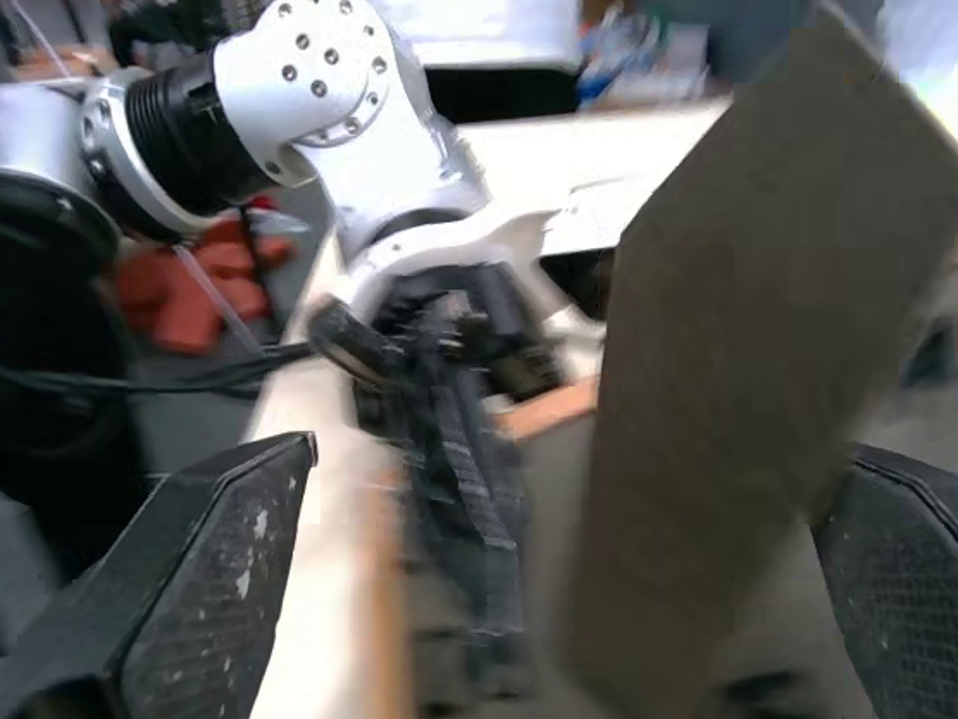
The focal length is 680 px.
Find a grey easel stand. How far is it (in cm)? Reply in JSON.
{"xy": [774, 350], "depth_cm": 8.4}
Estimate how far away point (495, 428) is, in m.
0.16
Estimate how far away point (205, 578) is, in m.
0.07
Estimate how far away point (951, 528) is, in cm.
6.8
